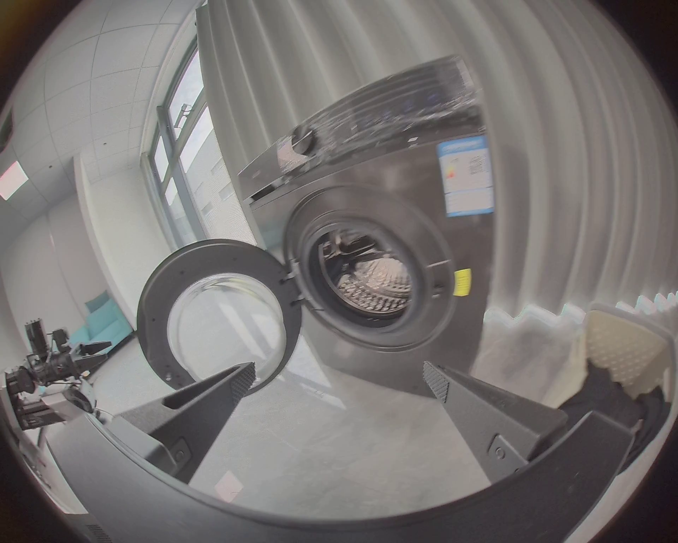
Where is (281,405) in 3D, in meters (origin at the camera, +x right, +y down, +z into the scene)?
(-0.246, 0.571, 0.653)

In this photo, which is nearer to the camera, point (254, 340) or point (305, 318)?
point (254, 340)

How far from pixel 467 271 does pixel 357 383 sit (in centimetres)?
62.2

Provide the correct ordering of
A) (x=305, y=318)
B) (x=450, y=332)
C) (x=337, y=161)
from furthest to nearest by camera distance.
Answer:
(x=305, y=318) → (x=450, y=332) → (x=337, y=161)

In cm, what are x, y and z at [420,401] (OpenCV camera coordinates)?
(28.2, 45.2, 52.5)

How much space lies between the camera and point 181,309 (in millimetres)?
334

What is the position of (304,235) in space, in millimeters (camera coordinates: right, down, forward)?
(-86, -90, 453)

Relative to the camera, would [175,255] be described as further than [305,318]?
No

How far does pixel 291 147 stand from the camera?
331mm

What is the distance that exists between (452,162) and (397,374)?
1.926 feet

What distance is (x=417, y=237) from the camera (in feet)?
1.007

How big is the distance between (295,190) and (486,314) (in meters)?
0.476

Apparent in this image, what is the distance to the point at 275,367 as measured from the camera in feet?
1.429

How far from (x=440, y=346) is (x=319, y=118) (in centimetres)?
55.0

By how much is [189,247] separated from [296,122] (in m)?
0.714

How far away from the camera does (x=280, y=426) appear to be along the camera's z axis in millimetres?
565

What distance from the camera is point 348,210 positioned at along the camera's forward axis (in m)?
0.354

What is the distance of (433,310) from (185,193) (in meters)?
2.932

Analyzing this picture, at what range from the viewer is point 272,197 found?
1.417 feet

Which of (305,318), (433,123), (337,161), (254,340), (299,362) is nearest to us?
(433,123)

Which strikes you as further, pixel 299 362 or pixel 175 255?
pixel 299 362

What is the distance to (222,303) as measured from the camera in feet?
1.279

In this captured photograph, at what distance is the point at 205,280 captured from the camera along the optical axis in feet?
1.219
